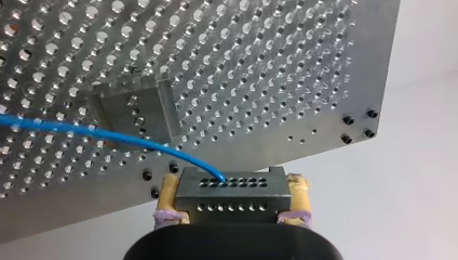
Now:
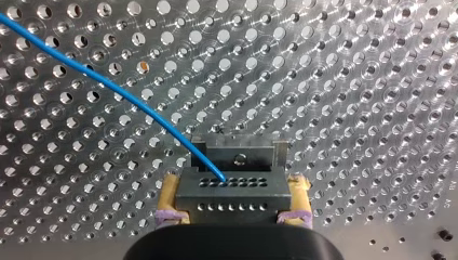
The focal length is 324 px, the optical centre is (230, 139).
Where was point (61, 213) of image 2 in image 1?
[10, 171]
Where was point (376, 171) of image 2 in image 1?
[280, 79]
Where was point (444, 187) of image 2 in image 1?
[341, 82]
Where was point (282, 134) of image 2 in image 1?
[191, 63]
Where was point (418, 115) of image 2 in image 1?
[306, 23]
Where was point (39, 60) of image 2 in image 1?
out of view
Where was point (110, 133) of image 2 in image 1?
[29, 91]
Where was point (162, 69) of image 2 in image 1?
[58, 22]
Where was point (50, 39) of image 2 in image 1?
out of view
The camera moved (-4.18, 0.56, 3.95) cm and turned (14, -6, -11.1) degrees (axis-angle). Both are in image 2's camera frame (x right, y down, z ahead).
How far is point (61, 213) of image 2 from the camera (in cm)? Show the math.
In image 1: (10, 171)
Lens distortion: small
With the camera's turn undone = (10, 171) rotated by (-14, 6, 11.1) degrees = (40, 209)
Disparity in x = 40 - 61 = -21 px
Pixels from centre = 40 - 230 = -190 px
Depth = (focal length · move right - pixels from centre · move ahead) / disparity = (324 · (-4.18) - (-190) · 3.95) / (-21) = (-1354.32 - (-750.5)) / (-21) = -603.82 / (-21) = 28.8 cm
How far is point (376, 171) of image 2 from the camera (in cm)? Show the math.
In image 1: (280, 79)
Lens distortion: small
With the camera's turn undone = (280, 79) rotated by (-14, 6, 11.1) degrees = (318, 172)
Disparity in x = 318 - 376 = -58 px
Pixels from centre = 318 - 230 = 88 px
Depth = (focal length · move right - pixels from centre · move ahead) / disparity = (324 · (-4.18) - 88 · 3.95) / (-58) = (-1354.32 - 347.6) / (-58) = -1701.92 / (-58) = 29.3 cm
